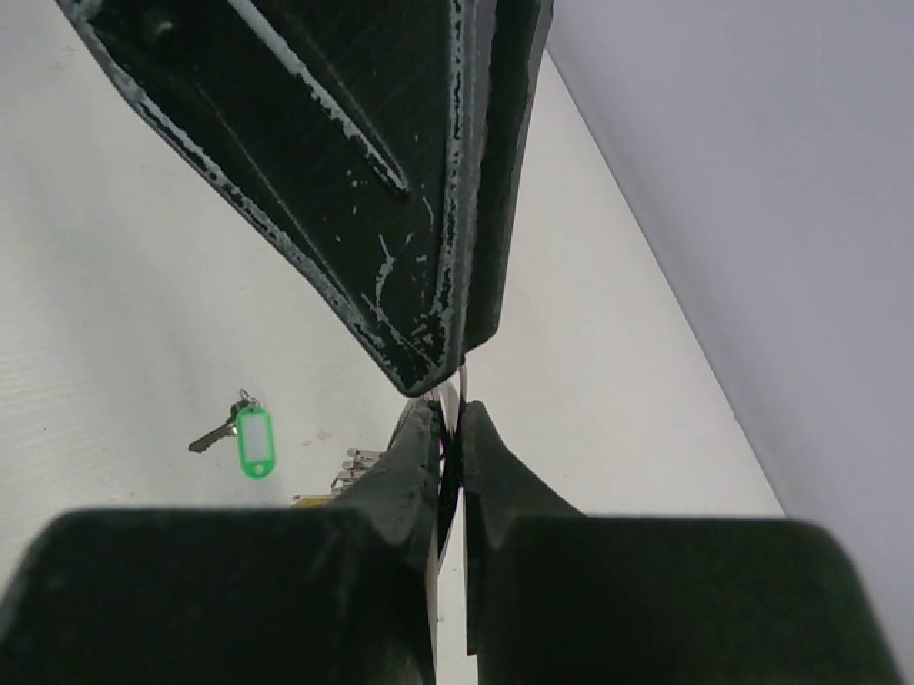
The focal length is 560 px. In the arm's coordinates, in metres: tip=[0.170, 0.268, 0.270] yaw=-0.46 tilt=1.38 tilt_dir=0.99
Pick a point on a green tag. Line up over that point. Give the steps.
Green tag: at (252, 421)
Going straight down, the gripper lands at: (249, 530)
Offset right in the image ≈ -0.010 m
Offset up in the image ≈ 0.069 m
Image right, in the arm's axes = (cos(yaw), sin(yaw)) = (cos(-0.46), sin(-0.46)) = (0.896, -0.444)
Image up, in the arm's axes = (-sin(yaw), cos(yaw)) = (0.444, 0.896)
Move = offset right · image right + offset up · image up = -0.010 · (0.896, -0.444) + 0.069 · (0.444, 0.896) = (0.022, 0.066) m
New position = tip + move = (0.170, 0.268) + (0.022, 0.066) = (0.192, 0.334) m
Distance to move = √(0.022² + 0.066²) = 0.070 m
Lined up before moving (within 0.02 m)? 0.070 ≥ 0.02, so no
